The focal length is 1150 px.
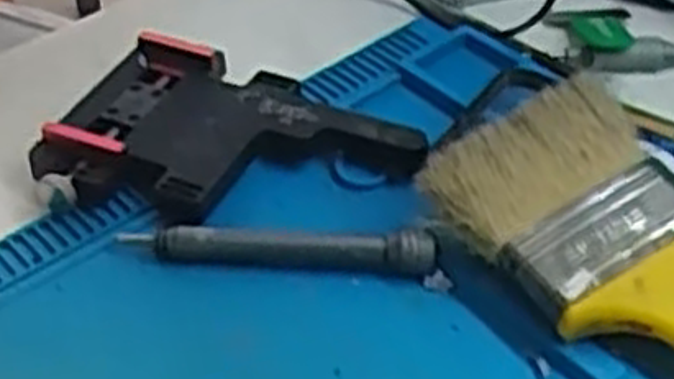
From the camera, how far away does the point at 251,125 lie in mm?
512

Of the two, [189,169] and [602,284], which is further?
[189,169]

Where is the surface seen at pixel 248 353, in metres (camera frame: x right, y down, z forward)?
(-0.034, 0.062, 0.441)

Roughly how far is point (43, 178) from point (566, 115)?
0.222m

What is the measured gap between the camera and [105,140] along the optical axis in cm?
50.5

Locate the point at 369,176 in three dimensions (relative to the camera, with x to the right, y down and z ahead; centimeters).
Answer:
(1.4, -0.6, 51.2)

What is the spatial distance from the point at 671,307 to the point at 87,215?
0.789 ft

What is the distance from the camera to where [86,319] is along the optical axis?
1.510 feet

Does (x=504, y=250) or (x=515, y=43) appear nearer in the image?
(x=504, y=250)

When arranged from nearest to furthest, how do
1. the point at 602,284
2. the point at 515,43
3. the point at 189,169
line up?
the point at 602,284 < the point at 189,169 < the point at 515,43

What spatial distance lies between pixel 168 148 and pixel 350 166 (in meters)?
0.081

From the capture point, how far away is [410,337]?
453mm

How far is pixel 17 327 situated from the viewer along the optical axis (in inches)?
17.98

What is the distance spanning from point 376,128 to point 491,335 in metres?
0.106

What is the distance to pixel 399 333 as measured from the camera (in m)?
0.454

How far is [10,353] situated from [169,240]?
78mm

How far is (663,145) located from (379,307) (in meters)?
0.145

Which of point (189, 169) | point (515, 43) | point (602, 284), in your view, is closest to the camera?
point (602, 284)

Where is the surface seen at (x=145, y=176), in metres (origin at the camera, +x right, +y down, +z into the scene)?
(-0.084, -0.006, 0.501)

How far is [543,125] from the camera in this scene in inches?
18.38

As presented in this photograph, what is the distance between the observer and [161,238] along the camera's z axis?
1.546ft

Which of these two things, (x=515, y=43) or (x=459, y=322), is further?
(x=515, y=43)

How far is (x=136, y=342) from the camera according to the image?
0.447m
